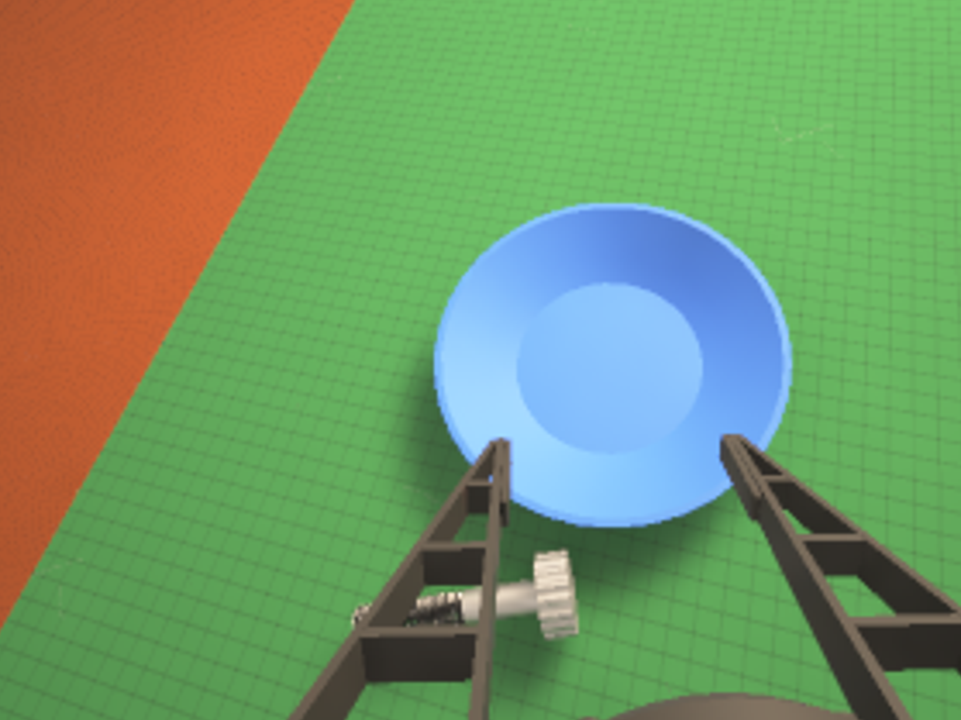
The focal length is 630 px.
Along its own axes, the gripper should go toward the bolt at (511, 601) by 0.03 m left and 0.07 m down.
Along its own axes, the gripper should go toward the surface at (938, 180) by 0.17 m right and 0.06 m up.
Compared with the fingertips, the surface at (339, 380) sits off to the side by 0.11 m left.
